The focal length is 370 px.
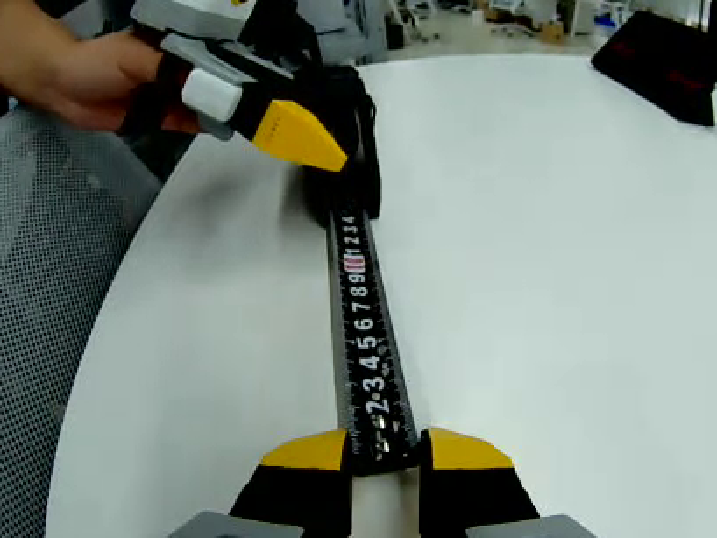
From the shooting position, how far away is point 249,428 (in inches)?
5.61

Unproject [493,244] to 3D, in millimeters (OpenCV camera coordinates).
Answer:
(74, -13, 195)

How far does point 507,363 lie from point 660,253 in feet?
0.415

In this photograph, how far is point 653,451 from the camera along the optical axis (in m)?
0.101

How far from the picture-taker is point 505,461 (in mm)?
83

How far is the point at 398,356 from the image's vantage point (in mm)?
142

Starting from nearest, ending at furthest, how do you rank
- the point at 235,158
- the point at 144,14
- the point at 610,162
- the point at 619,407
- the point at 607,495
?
the point at 607,495 < the point at 619,407 < the point at 144,14 < the point at 610,162 < the point at 235,158

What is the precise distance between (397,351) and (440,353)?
2.3 centimetres

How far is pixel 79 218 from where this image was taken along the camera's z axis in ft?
0.797

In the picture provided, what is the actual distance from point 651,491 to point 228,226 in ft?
0.906

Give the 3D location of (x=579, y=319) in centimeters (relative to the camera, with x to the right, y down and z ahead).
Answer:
(10.3, 2.6, 15.2)

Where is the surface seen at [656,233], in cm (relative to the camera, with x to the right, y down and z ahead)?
(18.6, -1.9, 17.8)

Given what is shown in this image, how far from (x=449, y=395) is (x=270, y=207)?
0.173 meters

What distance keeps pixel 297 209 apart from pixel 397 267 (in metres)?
0.089

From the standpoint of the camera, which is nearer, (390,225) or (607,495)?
(607,495)

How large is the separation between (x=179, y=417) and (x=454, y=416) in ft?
0.397

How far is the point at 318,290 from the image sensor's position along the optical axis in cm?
19.2

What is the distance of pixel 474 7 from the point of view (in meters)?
3.711

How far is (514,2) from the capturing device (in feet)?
10.312

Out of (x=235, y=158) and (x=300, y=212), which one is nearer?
(x=300, y=212)

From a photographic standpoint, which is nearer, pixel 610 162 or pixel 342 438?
pixel 342 438

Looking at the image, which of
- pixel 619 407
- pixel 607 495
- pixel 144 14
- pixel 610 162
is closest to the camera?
pixel 607 495

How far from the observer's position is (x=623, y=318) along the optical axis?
14.6cm
